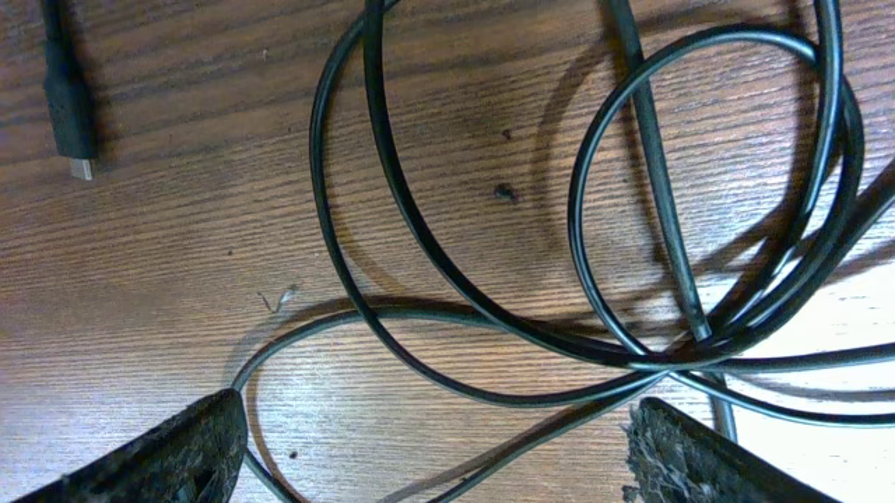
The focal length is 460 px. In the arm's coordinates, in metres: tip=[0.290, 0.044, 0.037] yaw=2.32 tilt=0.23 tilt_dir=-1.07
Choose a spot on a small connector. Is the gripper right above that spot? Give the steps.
Small connector: at (66, 90)
Going straight down, the gripper lands at: (477, 313)
Gap right in the image ≈ -0.125 m
Gap up in the image ≈ 0.062 m
Image right, in the arm's axes = (cos(yaw), sin(yaw)) = (cos(2.32), sin(2.32)) = (-0.681, 0.732)
Image up, in the arm's axes = (-sin(yaw), cos(yaw)) = (-0.732, -0.681)
Move = gap right × image right + gap up × image up = -0.125 × (-0.681, 0.732) + 0.062 × (-0.732, -0.681) = (0.040, -0.134) m
Goal = tip + move = (0.290, 0.044) + (0.040, -0.134) = (0.330, -0.090) m
Length of the move = √(0.040² + (-0.134)²) = 0.140 m
Lined up (within 0.02 m)? 0.140 ≥ 0.02, so no
